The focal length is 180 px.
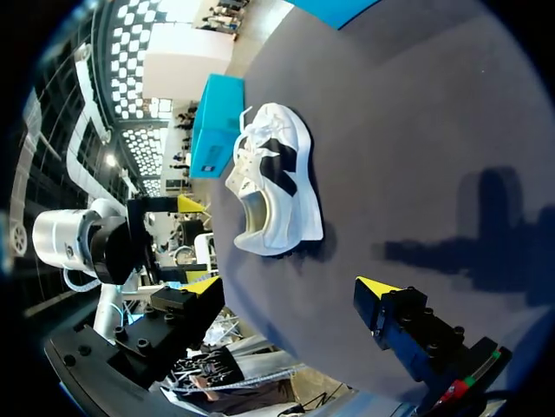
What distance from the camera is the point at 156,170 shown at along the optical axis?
5974 mm

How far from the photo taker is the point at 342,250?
248 mm

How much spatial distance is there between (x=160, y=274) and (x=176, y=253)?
321.8 cm

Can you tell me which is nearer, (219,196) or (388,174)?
(388,174)

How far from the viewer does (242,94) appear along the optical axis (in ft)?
1.796

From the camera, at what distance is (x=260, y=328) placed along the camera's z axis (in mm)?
501

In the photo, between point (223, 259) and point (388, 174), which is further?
point (223, 259)

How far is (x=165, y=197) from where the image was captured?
0.199 metres

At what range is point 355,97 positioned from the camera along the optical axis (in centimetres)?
20.8

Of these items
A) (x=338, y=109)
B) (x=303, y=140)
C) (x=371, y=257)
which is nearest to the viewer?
(x=371, y=257)

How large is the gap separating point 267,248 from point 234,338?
4.224 meters

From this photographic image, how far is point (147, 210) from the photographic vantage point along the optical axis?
7.48 inches

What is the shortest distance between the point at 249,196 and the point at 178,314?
219 mm

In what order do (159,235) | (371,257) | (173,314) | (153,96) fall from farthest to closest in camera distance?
(159,235), (153,96), (371,257), (173,314)

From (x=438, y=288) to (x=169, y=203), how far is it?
1.099 feet

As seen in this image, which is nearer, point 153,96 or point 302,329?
point 302,329

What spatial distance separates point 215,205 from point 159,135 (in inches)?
274.45

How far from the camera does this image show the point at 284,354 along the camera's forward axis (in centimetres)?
122.7

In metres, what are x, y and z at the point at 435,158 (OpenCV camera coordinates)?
(0.149, -0.056, 0.135)

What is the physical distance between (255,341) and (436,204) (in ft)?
5.703

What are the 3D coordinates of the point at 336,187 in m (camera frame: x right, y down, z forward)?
(0.067, -0.037, 0.251)

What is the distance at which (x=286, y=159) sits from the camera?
10.64 inches

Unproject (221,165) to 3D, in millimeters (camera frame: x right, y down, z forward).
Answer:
(-273, -193, 682)
